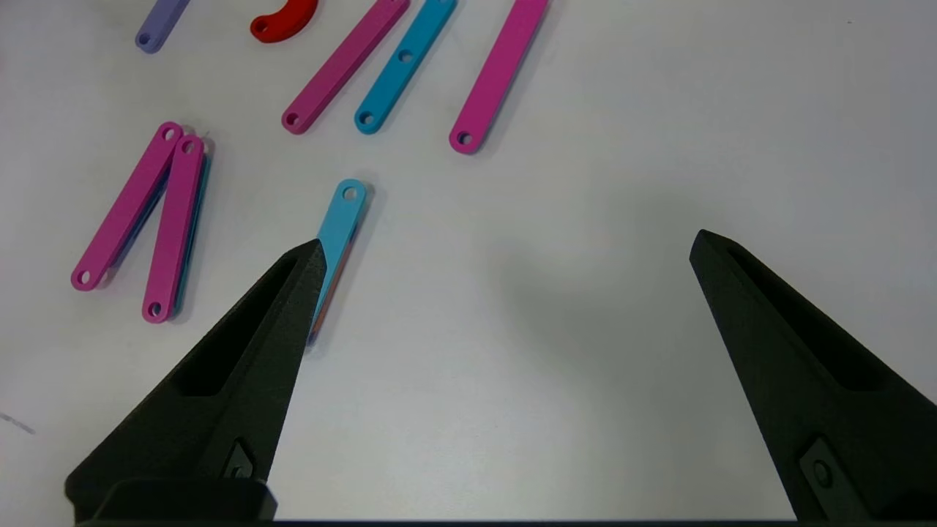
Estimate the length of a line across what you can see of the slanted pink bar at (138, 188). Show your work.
Real size: about 13.0 cm
Opposite edges: (79, 290), (177, 124)
Apparent size = sqrt((177 - 79)^2 + (290 - 124)^2) = 193 px
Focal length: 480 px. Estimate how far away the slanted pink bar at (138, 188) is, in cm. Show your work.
Depth = focal length * real size / apparent size = 480 * 13.0 / 193 = 32.3 cm
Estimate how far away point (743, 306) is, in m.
0.099
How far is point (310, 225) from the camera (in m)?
0.313
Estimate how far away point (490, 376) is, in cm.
27.8
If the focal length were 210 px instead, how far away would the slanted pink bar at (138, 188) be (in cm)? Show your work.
Depth = focal length * real size / apparent size = 210 * 13.0 / 193 = 14.1 cm
